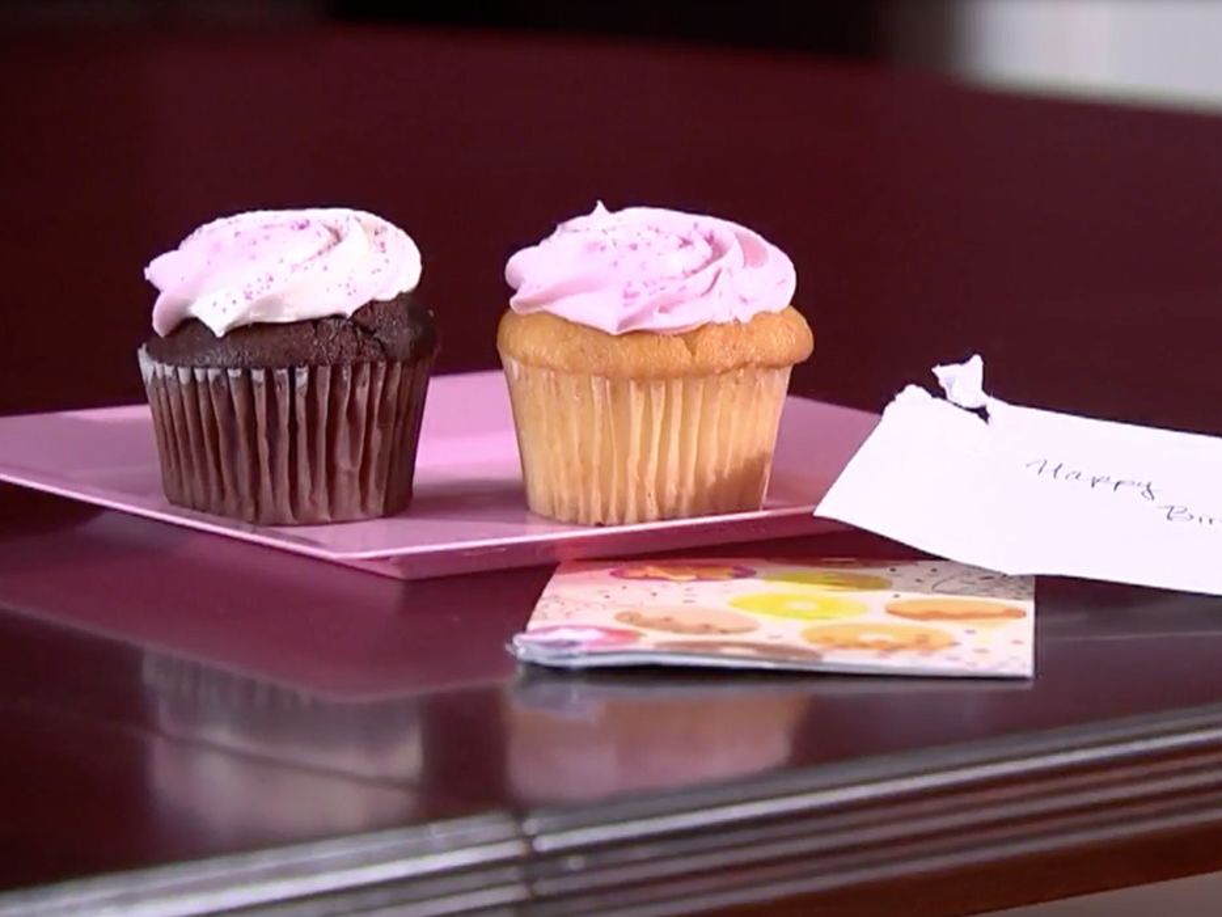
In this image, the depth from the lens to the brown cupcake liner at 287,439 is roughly 94.7 centimeters.
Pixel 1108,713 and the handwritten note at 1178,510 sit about 12.5 centimeters from each other.
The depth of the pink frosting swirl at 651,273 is 95.8 centimeters.
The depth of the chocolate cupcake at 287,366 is 95.6 centimeters.
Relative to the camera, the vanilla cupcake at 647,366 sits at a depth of 96.3 centimeters.
